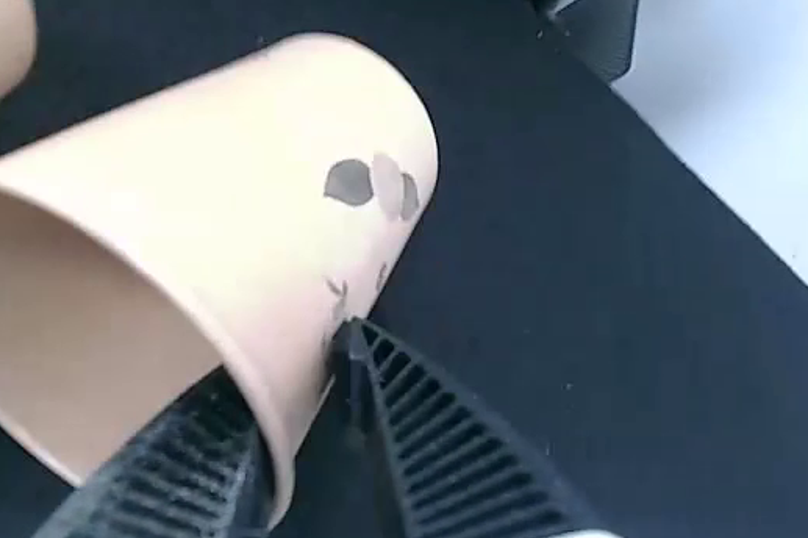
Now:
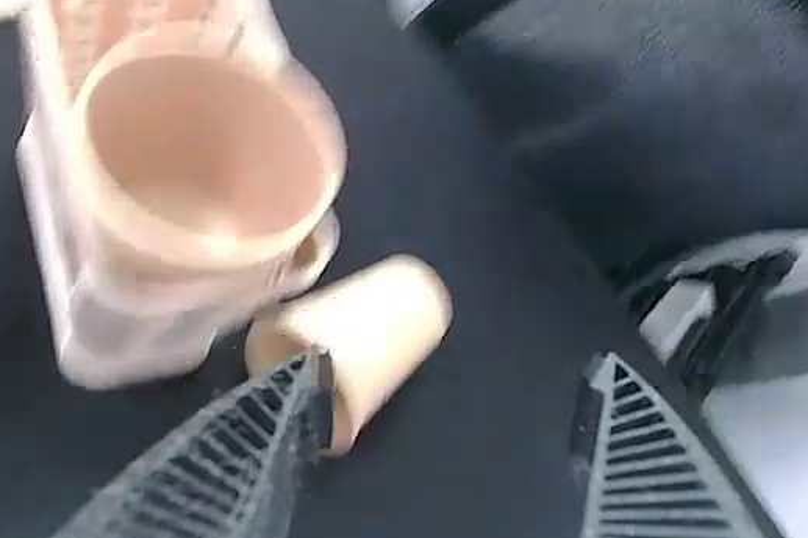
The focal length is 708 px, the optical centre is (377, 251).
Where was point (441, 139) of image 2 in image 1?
out of view
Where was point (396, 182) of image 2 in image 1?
out of view
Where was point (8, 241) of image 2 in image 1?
out of view
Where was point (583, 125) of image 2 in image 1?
out of view
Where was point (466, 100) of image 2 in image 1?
out of view
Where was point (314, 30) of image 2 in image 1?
out of view
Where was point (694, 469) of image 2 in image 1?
on the gripper
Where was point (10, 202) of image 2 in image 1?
out of view
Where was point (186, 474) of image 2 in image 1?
on the gripper
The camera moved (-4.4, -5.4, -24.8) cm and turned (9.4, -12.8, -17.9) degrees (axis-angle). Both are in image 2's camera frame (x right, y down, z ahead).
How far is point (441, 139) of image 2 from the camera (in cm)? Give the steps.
Same point in image 1: out of view, so can't triangulate
Depth ≈ 46.8 cm
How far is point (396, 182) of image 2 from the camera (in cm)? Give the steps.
Same point in image 1: out of view, so can't triangulate
Depth ≈ 44.3 cm
